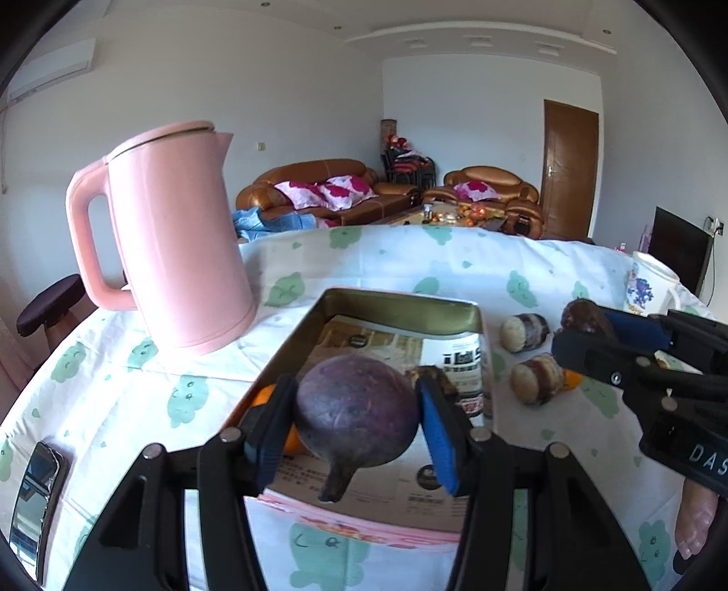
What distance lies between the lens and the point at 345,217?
2317 millimetres

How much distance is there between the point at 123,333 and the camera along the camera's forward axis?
275 millimetres

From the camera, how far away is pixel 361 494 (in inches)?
5.65

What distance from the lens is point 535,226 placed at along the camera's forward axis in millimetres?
2626

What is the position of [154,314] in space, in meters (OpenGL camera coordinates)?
(-0.208, -0.004, -0.233)

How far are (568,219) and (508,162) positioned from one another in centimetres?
125.7

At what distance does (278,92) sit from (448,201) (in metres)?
2.402

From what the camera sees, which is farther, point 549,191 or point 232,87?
point 549,191

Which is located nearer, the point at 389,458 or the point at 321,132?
the point at 389,458

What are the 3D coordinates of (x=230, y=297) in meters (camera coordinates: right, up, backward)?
(-0.133, 0.015, -0.274)

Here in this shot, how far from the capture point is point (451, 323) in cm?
25.7

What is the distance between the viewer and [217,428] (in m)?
0.183

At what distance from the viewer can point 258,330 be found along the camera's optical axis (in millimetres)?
291

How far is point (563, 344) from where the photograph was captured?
10.0 centimetres

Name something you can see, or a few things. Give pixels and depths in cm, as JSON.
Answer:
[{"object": "pink kettle", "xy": [178, 236], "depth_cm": 21.4}, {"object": "metal tray", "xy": [401, 302], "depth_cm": 26.3}, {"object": "round purple fruit", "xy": [357, 411], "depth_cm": 9.0}]

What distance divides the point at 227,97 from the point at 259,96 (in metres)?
0.393

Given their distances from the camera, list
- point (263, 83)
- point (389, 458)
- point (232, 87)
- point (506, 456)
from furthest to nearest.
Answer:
point (263, 83) > point (232, 87) > point (389, 458) > point (506, 456)

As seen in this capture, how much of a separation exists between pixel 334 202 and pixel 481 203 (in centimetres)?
171.5
